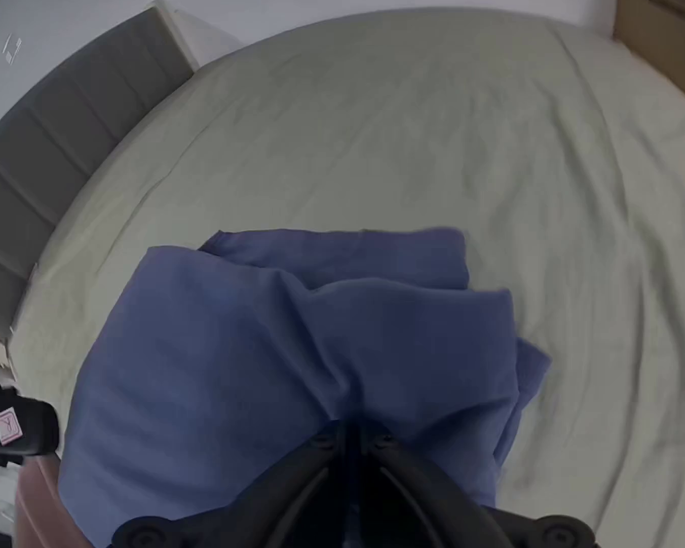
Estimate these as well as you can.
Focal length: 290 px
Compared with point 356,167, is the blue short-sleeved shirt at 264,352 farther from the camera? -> Nope.
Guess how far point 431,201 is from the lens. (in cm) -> About 14.9 cm.
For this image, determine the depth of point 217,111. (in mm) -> About 321 mm.
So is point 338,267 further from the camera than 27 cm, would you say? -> Nope.
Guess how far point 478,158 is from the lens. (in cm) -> About 15.7 cm.
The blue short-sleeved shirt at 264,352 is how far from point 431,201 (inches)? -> About 4.7 in.
